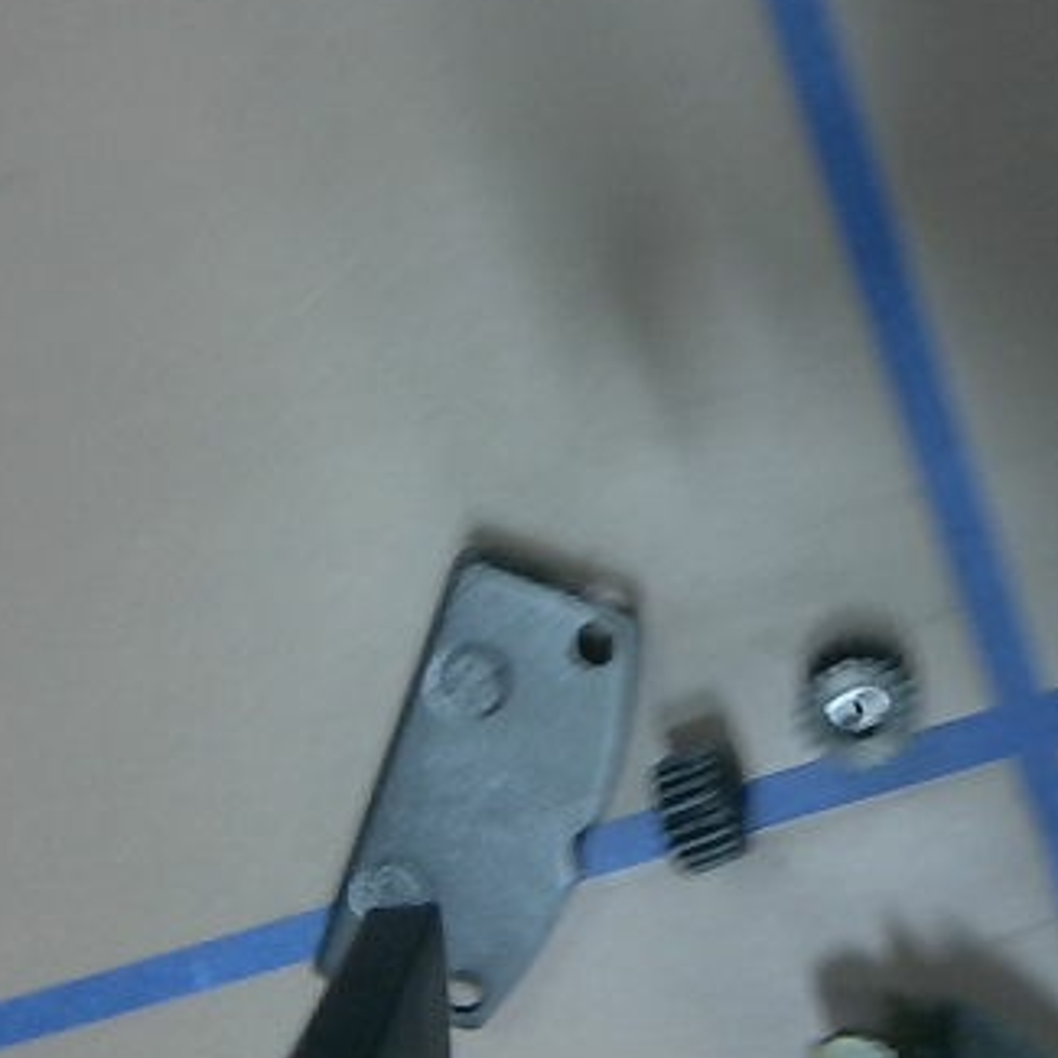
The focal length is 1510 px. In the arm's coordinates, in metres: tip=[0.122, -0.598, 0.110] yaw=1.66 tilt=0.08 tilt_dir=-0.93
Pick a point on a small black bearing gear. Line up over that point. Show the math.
Small black bearing gear: at (695, 782)
Spot straight below the gripper: (865, 615)
Offset right in the picture ≈ -0.032 m
Offset up in the picture ≈ -0.030 m
Picture right, in the arm's axes = (cos(yaw), sin(yaw)) = (cos(1.66), sin(1.66)) = (-0.089, 0.996)
Picture up, in the arm's axes = (-sin(yaw), cos(yaw)) = (-0.996, -0.089)
Move = offset right × picture right + offset up × picture up = -0.032 × (-0.089, 0.996) + (-0.030) × (-0.996, -0.089) = (0.033, -0.029) m
Target = tip + move = (0.122, -0.598) + (0.033, -0.029) = (0.155, -0.627) m
Length of the move = √(0.033² + (-0.029)²) = 0.044 m
Lined up before moving (within 0.02 m)? 0.044 ≥ 0.02, so no
